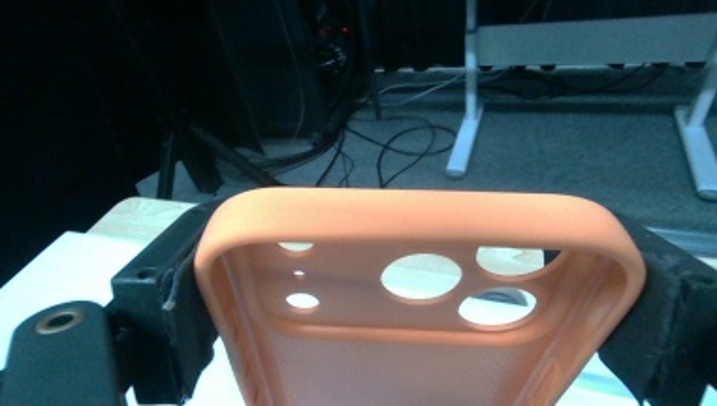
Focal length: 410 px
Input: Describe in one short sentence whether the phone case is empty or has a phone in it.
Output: The phone case is empty.
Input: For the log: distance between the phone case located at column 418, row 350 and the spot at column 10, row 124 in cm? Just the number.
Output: 133.4
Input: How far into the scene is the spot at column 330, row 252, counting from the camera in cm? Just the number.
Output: 7.7
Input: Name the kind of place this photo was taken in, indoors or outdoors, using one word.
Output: Indoors
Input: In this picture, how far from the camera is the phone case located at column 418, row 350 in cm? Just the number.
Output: 9.1
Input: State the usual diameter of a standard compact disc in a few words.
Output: About 12 centimetres
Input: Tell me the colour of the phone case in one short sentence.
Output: The phone case is orange.
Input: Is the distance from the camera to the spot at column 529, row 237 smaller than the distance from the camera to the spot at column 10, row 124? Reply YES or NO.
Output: YES
